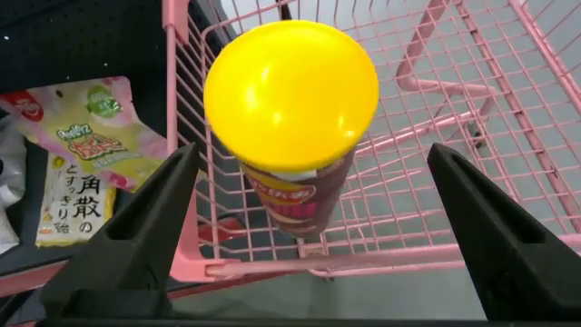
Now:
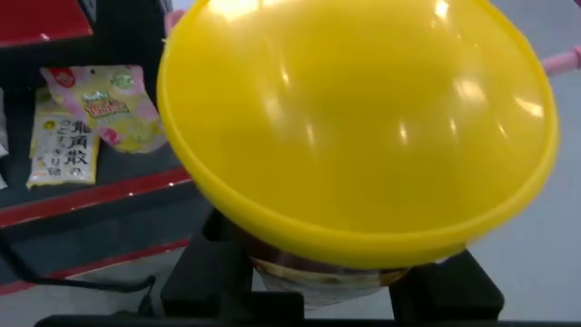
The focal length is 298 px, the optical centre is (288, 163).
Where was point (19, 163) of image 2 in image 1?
[34, 213]
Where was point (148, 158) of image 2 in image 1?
hidden
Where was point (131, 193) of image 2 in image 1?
hidden
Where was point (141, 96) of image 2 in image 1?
[136, 128]
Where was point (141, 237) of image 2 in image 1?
hidden
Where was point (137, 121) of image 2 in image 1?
[142, 163]
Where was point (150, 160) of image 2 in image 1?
hidden
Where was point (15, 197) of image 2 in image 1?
[25, 260]
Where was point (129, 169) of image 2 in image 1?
hidden
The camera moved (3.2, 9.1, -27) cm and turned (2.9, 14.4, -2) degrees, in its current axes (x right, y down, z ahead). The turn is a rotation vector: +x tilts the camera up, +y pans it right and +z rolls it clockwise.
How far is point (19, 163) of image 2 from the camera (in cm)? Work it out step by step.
Same point in image 1: (34, 213)
Lens distortion: small
With the camera's turn undone = (34, 213) rotated by (-2.9, -14.4, 2) degrees = (-142, 234)
Disparity in x = -142 - 19 = -161 px
Pixels from centre = -142 - 288 = -430 px
Depth = (focal length * move right - pixels from centre * move ahead) / disparity = (298 * 3.2 - (-430) * (-27)) / (-161) = (953.6 - 11610) / (-161) = -10656.4 / (-161) = 66.2 cm
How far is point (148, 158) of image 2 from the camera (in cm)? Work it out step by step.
Same point in image 1: hidden, so can't triangulate
Estimated depth: about 66.8 cm
